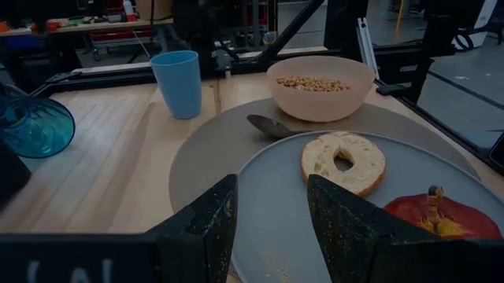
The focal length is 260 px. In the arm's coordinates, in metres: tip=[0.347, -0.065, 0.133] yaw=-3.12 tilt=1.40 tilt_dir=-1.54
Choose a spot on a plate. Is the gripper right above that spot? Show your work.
Plate: pixel (277, 254)
Where the gripper would land: below the image
Gap right in the image ~ 0.004 m
Gap up in the image ~ 0.060 m
Image right, in the arm's axes = (cos(yaw), sin(yaw)) = (cos(-3.12), sin(-3.12)) = (-1.000, -0.022)
Image up, in the arm's axes = (-sin(yaw), cos(yaw)) = (0.022, -1.000)
Move = gap right * image right + gap up * image up = 0.004 * (-1.000, -0.022) + 0.060 * (0.022, -1.000) = (-0.003, -0.060) m
Goal = tip + move = (0.347, -0.065) + (-0.003, -0.060) = (0.344, -0.125) m
Length of the move = sqrt((-0.003)**2 + (-0.060)**2) = 0.060 m
Lined up (within 0.02 m)? 0.060 >= 0.02, so no
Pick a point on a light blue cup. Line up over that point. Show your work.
Light blue cup: pixel (176, 65)
Where the gripper would land: below the image
Gap right in the image ~ -0.129 m
Gap up in the image ~ 0.311 m
Image right, in the arm's axes = (cos(yaw), sin(yaw)) = (cos(-3.12), sin(-3.12)) = (-1.000, -0.022)
Image up, in the arm's axes = (-sin(yaw), cos(yaw)) = (0.022, -1.000)
Move = gap right * image right + gap up * image up = -0.129 * (-1.000, -0.022) + 0.311 * (0.022, -1.000) = (0.136, -0.308) m
Goal = tip + move = (0.347, -0.065) + (0.136, -0.308) = (0.483, -0.373) m
Length of the move = sqrt(0.136**2 + (-0.308)**2) = 0.337 m
Lined up to begin with (within 0.02 m)? 0.337 >= 0.02, so no
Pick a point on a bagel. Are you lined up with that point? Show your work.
Bagel: pixel (343, 145)
Where the gripper would land: below the image
Gap right in the image ~ 0.098 m
Gap up in the image ~ 0.192 m
Image right, in the arm's axes = (cos(yaw), sin(yaw)) = (cos(-3.12), sin(-3.12)) = (-1.000, -0.022)
Image up, in the arm's axes = (-sin(yaw), cos(yaw)) = (0.022, -1.000)
Move = gap right * image right + gap up * image up = 0.098 * (-1.000, -0.022) + 0.192 * (0.022, -1.000) = (-0.094, -0.194) m
Goal = tip + move = (0.347, -0.065) + (-0.094, -0.194) = (0.253, -0.259) m
Length of the move = sqrt((-0.094)**2 + (-0.194)**2) = 0.216 m
Lined up (within 0.02 m)? 0.216 >= 0.02, so no
